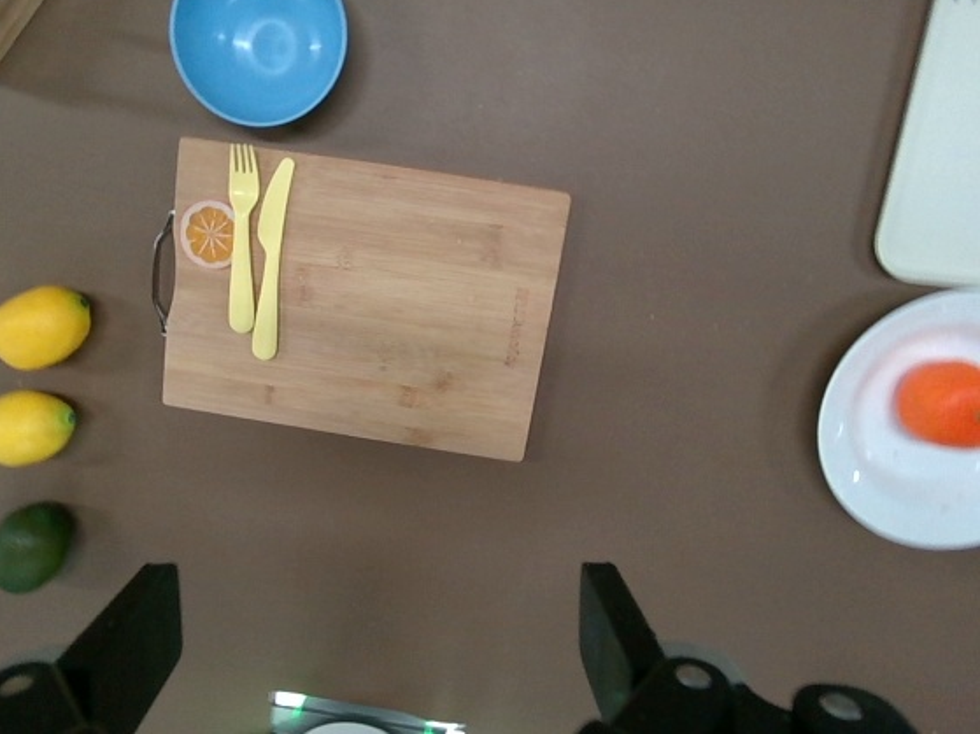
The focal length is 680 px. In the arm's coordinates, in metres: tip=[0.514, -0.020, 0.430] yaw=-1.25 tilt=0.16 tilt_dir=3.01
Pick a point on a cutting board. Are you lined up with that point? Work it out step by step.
Cutting board: pixel (416, 279)
Where the gripper would land: (448, 278)
Error right in the image: about -0.027 m
Error up in the image: about -0.001 m
Image right, in the arm's axes = (cos(yaw), sin(yaw)) = (cos(-1.25), sin(-1.25)) = (0.315, -0.949)
Image up, in the arm's axes = (-sin(yaw), cos(yaw)) = (0.949, 0.315)
Move = error right * image right + error up * image up = -0.027 * (0.315, -0.949) + (-0.001) * (0.949, 0.315) = (-0.009, 0.025) m
New position = tip + move = (0.514, -0.020) + (-0.009, 0.025) = (0.505, 0.005) m
Length of the move = sqrt((-0.009)^2 + 0.025^2) = 0.027 m
Lined up (within 0.02 m)? 0.027 >= 0.02, so no
